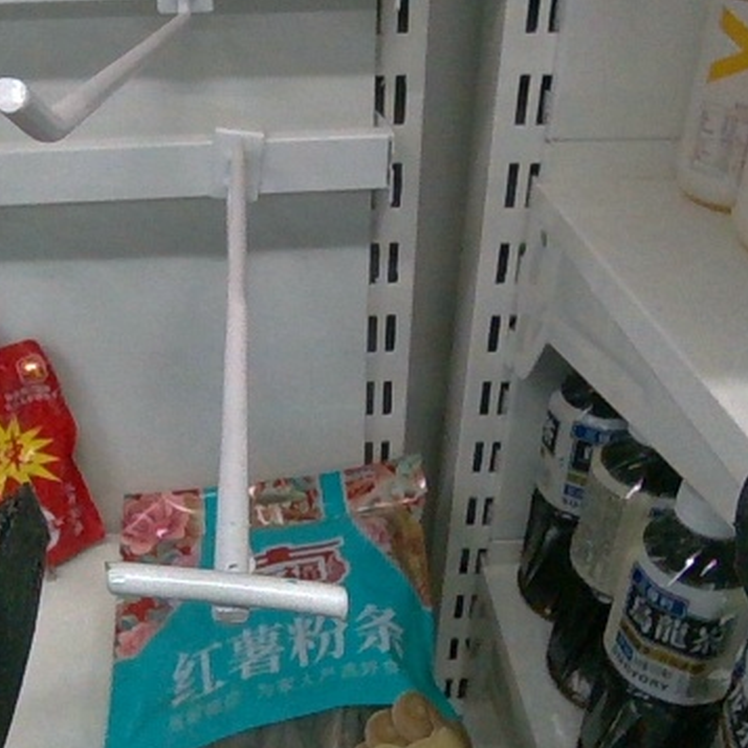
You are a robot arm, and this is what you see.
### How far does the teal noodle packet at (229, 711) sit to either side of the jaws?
Left by 0.047 metres.

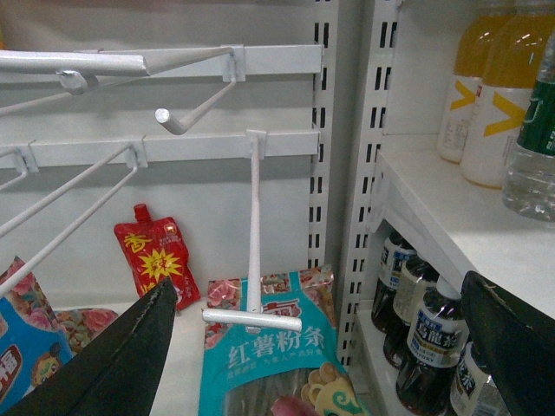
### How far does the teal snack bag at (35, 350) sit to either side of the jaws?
Left by 0.238 metres.

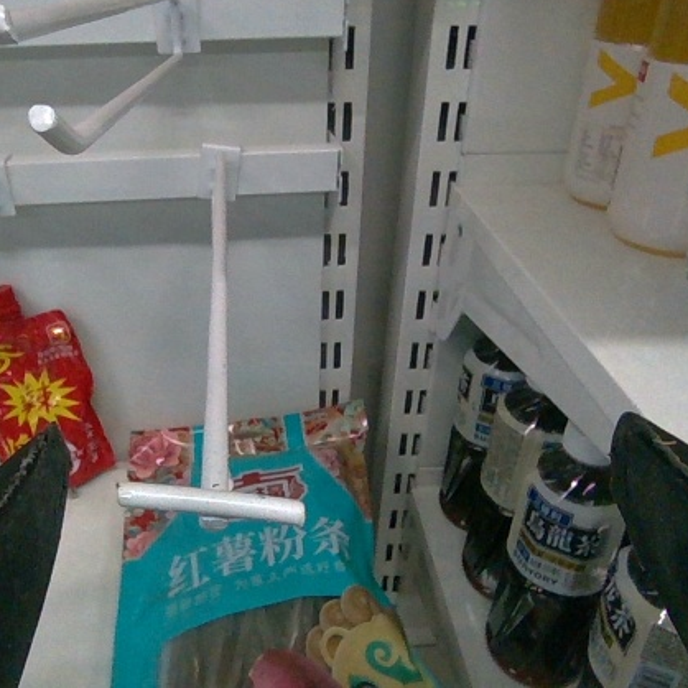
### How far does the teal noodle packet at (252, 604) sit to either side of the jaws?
Left by 0.022 metres.

